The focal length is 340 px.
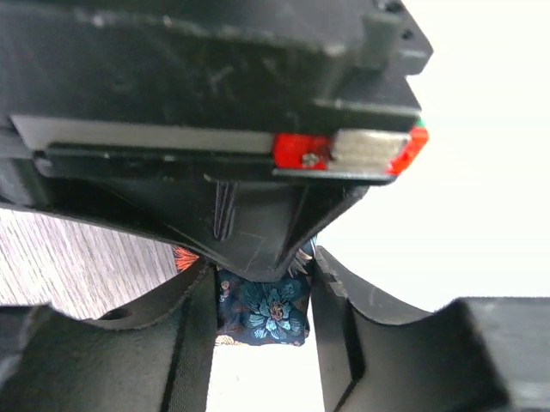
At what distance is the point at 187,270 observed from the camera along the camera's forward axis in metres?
0.108

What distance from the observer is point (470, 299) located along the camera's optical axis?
0.117 ft

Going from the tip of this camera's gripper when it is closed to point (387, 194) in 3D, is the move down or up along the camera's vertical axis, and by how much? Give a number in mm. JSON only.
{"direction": "up", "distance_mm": 24}

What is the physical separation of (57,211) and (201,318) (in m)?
0.043

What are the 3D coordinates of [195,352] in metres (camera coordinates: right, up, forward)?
(-0.019, -0.034, 0.079)

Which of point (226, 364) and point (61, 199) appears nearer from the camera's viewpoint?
point (61, 199)

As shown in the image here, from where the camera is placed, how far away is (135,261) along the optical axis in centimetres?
15.3

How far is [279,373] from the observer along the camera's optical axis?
0.185 metres

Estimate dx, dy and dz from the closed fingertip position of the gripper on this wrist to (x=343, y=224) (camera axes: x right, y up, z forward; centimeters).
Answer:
(3.5, 1.0, 0.9)

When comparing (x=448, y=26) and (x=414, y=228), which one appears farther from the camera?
(x=414, y=228)

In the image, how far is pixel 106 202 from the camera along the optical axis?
0.243 ft

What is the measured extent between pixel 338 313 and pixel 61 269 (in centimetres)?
13.3

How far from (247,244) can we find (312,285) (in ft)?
0.114

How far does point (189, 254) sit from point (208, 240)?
5.2cm

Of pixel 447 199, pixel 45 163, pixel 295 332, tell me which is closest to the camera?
pixel 45 163

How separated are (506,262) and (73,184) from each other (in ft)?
0.654

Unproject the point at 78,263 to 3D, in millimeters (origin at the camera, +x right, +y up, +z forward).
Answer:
(-89, -25, 150)

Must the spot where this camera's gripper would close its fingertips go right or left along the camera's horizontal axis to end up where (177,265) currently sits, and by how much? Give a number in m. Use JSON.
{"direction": "left", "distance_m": 0.041}

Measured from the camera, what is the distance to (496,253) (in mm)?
174

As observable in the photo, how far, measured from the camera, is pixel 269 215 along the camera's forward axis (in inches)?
3.48

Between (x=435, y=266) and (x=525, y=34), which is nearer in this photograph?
(x=525, y=34)

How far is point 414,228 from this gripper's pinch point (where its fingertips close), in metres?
0.073

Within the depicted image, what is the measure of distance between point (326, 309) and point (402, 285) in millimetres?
97

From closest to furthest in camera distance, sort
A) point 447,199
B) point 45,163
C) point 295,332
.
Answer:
point 45,163 < point 295,332 < point 447,199

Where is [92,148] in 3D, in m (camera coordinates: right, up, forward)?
(-0.025, 0.008, 0.045)

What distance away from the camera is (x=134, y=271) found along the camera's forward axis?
155mm

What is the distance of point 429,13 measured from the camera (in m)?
0.131
